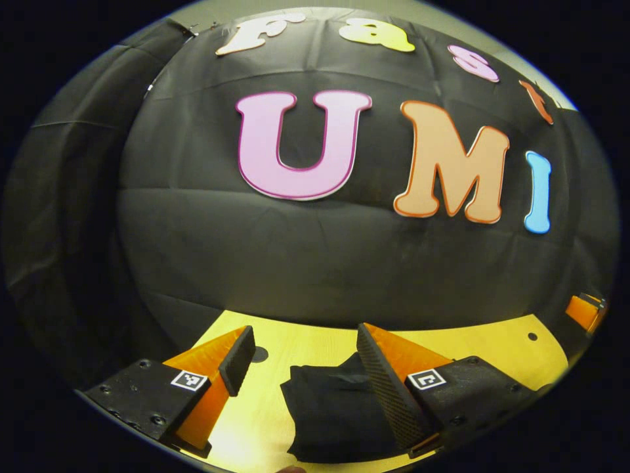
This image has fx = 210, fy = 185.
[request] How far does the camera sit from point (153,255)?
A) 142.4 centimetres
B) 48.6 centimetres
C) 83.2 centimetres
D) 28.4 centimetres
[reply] B
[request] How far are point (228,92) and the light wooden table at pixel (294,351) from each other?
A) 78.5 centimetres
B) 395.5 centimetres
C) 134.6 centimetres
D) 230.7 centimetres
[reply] A
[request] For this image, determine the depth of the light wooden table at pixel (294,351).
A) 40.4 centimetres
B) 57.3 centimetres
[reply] A
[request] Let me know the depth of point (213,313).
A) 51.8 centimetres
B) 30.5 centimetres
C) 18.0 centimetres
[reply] A
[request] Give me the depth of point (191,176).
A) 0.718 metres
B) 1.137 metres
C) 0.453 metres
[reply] C
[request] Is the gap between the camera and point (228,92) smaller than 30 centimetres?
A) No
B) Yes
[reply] A
